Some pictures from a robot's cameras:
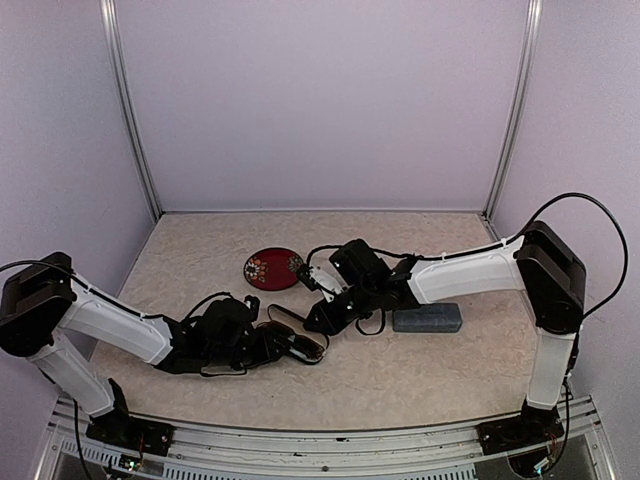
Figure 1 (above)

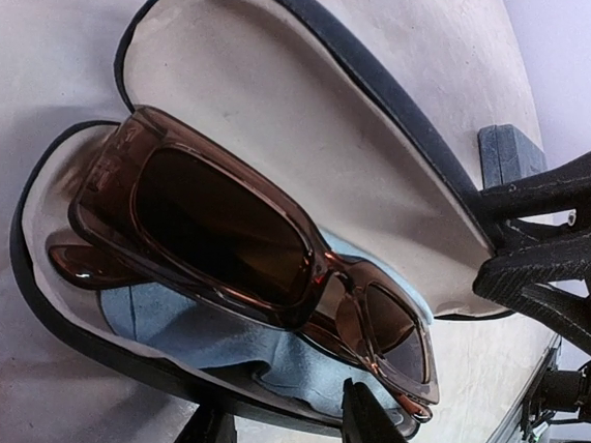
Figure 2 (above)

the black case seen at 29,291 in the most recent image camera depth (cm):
7
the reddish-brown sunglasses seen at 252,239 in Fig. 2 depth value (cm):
8
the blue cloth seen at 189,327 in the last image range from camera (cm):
7
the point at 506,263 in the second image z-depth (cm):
9
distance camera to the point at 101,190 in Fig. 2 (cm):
7
